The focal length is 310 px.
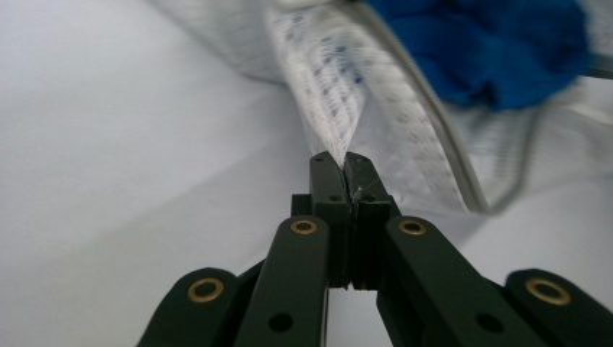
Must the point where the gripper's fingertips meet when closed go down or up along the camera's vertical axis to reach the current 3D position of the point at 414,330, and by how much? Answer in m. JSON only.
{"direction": "down", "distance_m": 0.030}

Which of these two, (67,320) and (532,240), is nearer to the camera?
(67,320)

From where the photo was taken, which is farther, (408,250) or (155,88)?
(155,88)

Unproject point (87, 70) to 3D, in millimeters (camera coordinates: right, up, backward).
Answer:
(-86, 41, -122)

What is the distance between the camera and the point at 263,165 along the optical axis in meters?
0.129

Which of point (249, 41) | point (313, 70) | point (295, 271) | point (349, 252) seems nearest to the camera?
point (295, 271)

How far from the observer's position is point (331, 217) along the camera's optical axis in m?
0.078

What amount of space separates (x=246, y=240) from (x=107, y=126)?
6.7cm

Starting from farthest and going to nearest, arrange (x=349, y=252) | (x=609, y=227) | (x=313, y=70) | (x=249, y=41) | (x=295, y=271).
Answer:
1. (x=609, y=227)
2. (x=249, y=41)
3. (x=313, y=70)
4. (x=349, y=252)
5. (x=295, y=271)

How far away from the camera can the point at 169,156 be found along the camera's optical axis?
11.8 centimetres

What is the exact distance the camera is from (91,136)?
0.368ft

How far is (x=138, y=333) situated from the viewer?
0.093m

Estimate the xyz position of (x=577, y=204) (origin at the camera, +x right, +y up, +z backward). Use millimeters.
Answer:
(156, -18, -179)

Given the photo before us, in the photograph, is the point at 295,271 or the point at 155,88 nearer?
the point at 295,271

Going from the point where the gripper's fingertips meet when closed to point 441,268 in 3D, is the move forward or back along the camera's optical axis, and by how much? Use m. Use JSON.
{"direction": "back", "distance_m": 0.053}

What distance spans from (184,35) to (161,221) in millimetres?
88

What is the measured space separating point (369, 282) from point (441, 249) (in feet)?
0.083

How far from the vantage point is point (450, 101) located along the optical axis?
0.173m

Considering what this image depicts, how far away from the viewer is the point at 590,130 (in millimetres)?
210

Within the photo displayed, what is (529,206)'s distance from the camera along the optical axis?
16.6 cm

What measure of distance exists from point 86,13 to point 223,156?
8.6cm

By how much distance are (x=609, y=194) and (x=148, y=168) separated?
10.11 inches

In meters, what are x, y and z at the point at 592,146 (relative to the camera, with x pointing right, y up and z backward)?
(0.187, 0.018, -0.204)

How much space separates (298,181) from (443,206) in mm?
64

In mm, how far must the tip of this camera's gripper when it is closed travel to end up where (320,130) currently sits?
18

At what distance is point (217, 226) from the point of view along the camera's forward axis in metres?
0.113

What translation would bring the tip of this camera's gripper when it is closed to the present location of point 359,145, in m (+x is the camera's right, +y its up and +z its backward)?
(0.012, 0.014, -0.019)
